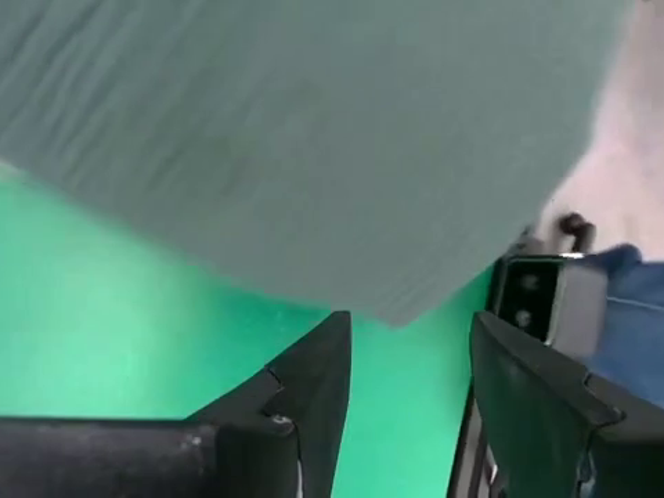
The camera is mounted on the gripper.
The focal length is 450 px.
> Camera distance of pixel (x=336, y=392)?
8.2 cm.
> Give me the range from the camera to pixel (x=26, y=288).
20.3 cm.
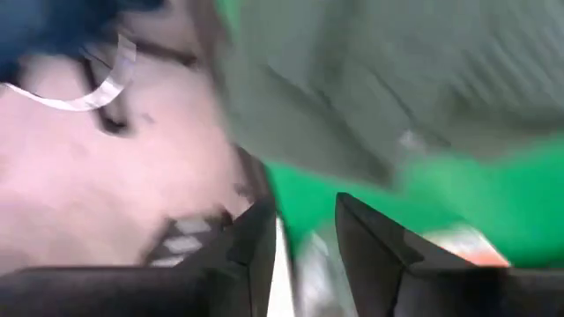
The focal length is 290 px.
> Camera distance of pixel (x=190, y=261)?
6.0 cm.
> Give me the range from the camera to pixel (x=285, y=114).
22.8 cm.
